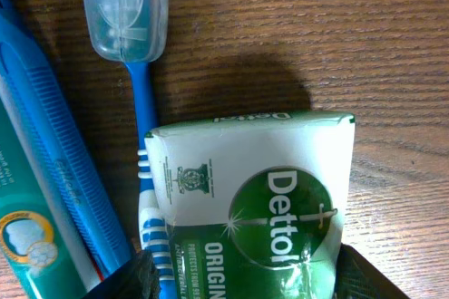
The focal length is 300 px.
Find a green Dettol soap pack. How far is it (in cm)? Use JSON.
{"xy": [249, 170], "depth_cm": 7.3}
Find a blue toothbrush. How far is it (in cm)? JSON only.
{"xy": [20, 59], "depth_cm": 7.4}
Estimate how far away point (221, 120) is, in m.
0.078
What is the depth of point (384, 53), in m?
0.101
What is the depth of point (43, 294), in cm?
8.9
